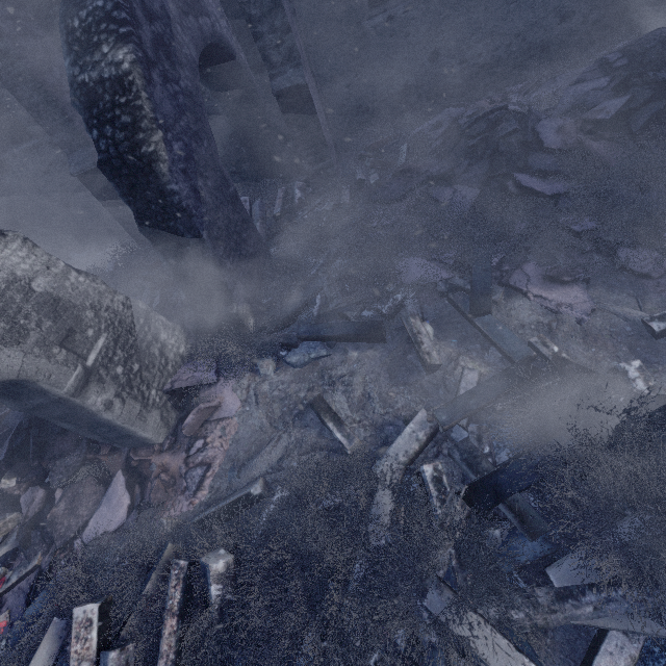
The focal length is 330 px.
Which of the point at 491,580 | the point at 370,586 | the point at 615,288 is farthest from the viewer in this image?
the point at 615,288

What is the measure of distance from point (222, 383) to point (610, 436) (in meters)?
4.32

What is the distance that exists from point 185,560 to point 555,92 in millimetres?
8848

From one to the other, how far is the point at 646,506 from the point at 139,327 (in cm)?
533

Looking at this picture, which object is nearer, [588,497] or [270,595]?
[588,497]

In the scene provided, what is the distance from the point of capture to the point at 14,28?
542 cm

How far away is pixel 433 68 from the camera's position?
22.8 ft

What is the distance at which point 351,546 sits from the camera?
279cm

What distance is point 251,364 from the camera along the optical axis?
4.55 metres

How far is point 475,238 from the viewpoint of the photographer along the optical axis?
454 centimetres

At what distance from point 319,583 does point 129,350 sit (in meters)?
3.32

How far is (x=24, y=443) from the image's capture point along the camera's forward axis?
4.65m

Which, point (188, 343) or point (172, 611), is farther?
point (188, 343)

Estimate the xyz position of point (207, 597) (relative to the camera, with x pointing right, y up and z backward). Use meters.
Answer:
(-1.04, -2.19, -2.75)

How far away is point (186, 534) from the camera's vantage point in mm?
3580

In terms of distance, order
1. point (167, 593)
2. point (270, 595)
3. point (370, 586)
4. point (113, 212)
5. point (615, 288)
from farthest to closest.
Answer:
point (113, 212)
point (615, 288)
point (167, 593)
point (270, 595)
point (370, 586)

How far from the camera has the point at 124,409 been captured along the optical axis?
153 inches

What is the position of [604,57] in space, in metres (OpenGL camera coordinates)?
(4.75, 4.82, -5.83)

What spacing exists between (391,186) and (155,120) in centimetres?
370

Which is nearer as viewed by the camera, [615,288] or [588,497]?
[588,497]

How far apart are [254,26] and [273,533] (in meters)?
6.97

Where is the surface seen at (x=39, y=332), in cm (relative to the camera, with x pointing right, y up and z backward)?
(-280, 0, -317)

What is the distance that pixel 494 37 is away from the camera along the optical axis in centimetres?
661
